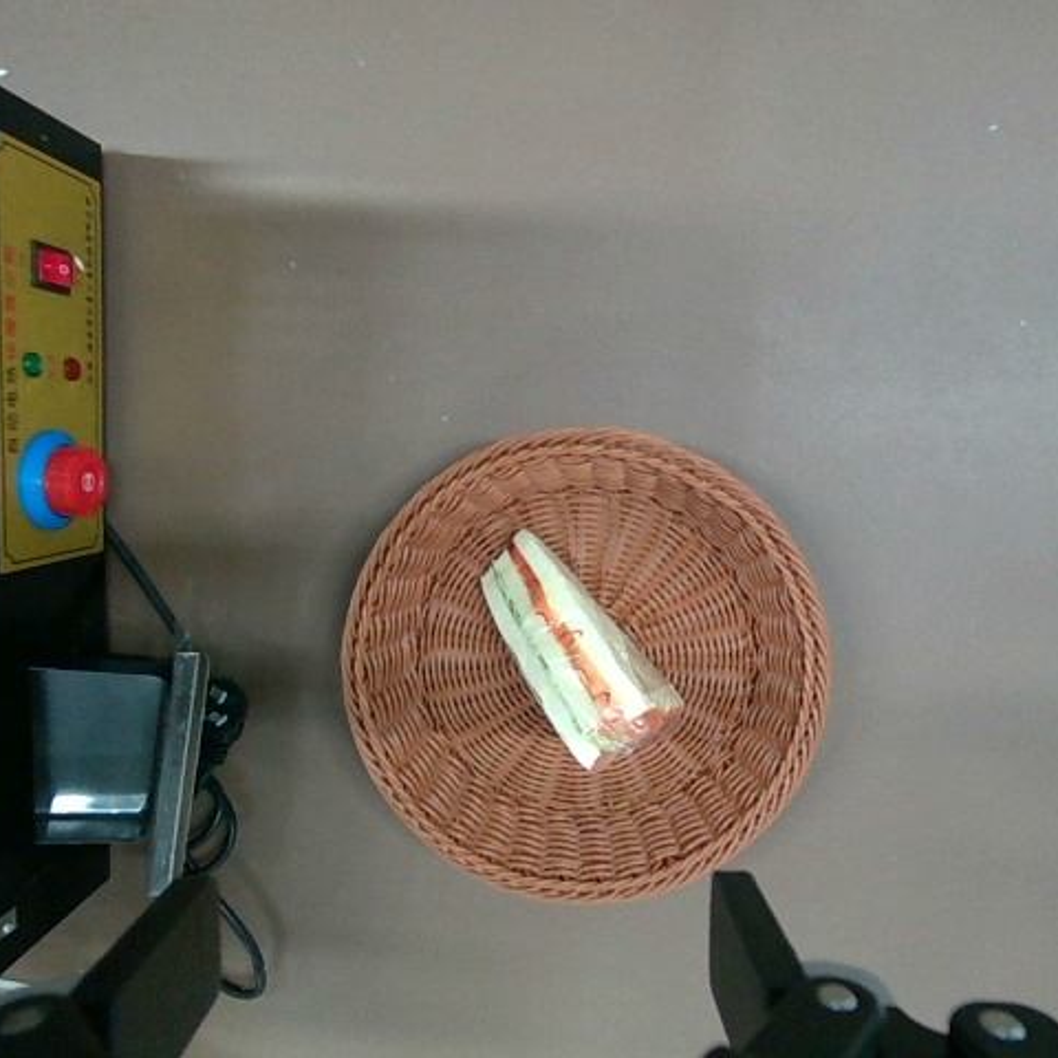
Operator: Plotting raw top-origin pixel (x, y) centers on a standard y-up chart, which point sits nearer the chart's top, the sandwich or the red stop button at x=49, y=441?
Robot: the sandwich
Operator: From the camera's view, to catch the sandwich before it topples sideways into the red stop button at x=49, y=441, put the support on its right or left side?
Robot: left
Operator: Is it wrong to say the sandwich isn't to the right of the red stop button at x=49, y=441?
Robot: yes
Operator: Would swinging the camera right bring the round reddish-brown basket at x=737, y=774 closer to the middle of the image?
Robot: yes
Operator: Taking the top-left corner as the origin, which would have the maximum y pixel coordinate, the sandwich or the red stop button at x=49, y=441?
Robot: the sandwich
